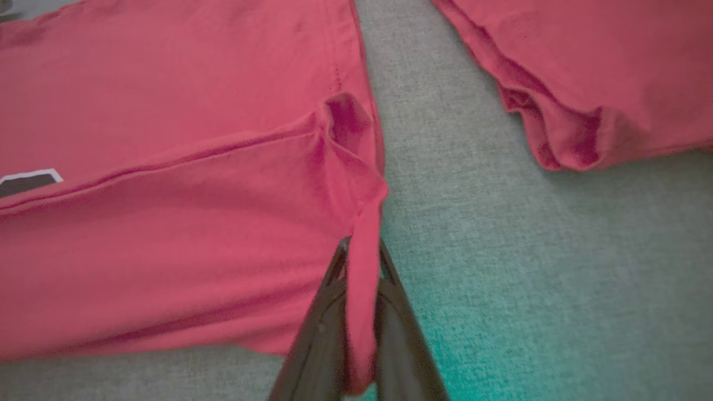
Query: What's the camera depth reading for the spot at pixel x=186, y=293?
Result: 10.2 cm.
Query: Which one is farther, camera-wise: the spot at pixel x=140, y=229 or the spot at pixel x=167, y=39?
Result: The spot at pixel x=167, y=39.
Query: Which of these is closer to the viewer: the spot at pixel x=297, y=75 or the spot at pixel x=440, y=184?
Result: The spot at pixel x=440, y=184.
